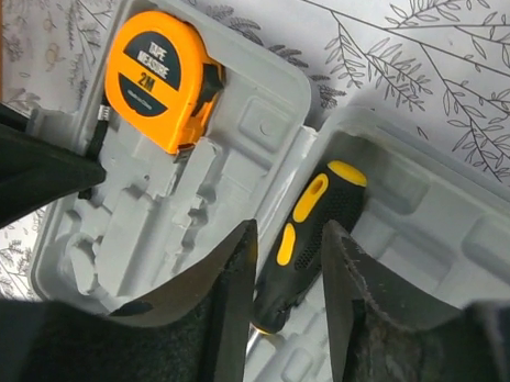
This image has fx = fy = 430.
1. Which way should the tape measure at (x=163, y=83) slide to reach the farther side edge of the photo, right or left? Format: JSON
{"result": "right"}
2. Sliding the camera sideways to get the tape measure out of the shot quickest, which way should it move, right or left? Format: JSON
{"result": "right"}
